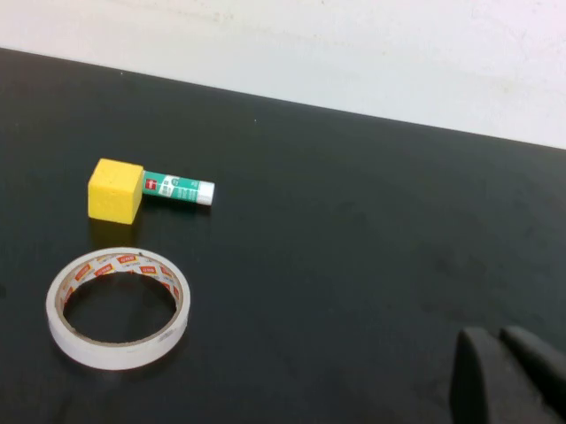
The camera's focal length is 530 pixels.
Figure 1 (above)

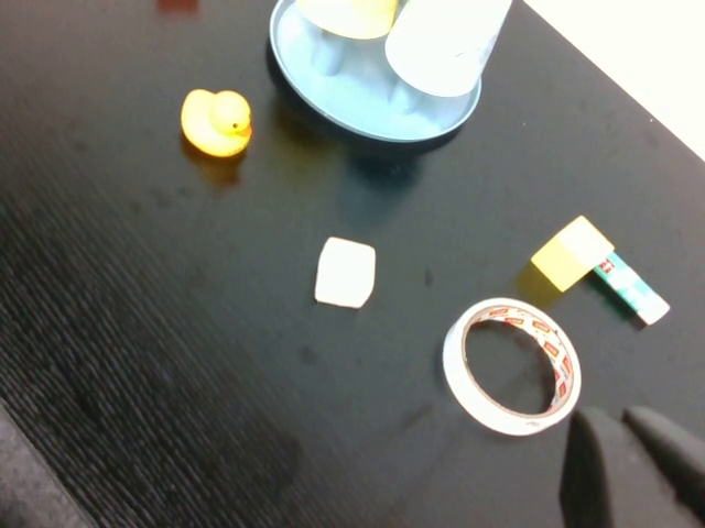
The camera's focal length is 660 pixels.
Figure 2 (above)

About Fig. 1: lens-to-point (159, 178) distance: 48 cm
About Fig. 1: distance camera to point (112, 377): 35 cm
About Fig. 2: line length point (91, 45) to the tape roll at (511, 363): 40 cm
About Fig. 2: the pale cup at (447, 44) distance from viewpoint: 49 cm
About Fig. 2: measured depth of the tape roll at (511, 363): 48 cm
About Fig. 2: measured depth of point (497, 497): 43 cm
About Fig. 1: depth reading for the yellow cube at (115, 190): 43 cm
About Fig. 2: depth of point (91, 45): 52 cm
